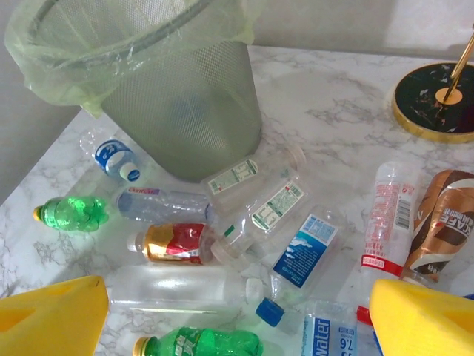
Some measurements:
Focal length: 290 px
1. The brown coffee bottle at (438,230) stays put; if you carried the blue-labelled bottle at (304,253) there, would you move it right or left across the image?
Right
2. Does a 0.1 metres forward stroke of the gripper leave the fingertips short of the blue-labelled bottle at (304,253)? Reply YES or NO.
YES
